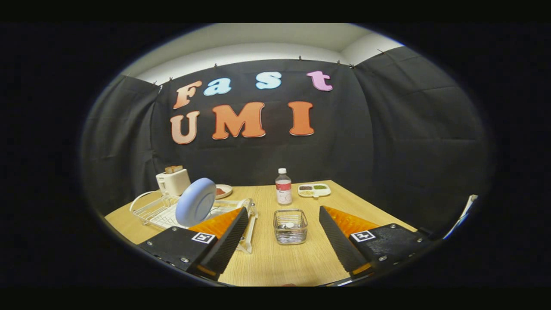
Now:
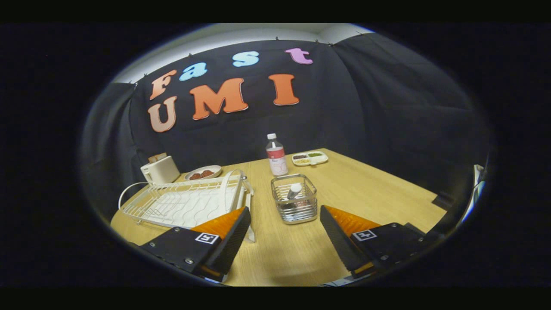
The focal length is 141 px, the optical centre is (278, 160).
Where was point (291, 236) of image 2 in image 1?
[282, 253]
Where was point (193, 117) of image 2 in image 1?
[213, 136]
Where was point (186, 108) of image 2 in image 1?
[207, 126]
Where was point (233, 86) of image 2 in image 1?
[253, 111]
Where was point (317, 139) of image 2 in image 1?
[325, 171]
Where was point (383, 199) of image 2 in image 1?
hidden
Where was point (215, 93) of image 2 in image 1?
[236, 115]
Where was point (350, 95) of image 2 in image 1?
[362, 129]
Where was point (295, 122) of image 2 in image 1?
[306, 153]
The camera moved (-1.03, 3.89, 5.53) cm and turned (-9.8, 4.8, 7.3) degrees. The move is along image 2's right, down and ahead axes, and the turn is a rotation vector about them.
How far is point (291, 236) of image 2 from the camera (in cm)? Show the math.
In image 1: (282, 253)
Lens distortion: too large to triangulate
Depth ~ 22.5 cm
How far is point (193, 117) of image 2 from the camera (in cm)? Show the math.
In image 1: (213, 136)
Lens distortion: too large to triangulate
Depth ~ 70.0 cm
